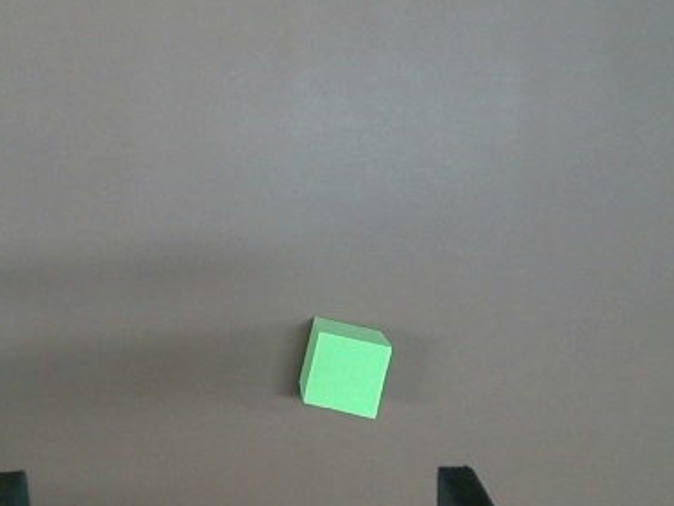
1. The gripper must shift which way to line up with the green cube, left or right?
right
2. How much more forward travel do the fingers need to be level with the green cube? In centimeters, please. Number only.
37.5
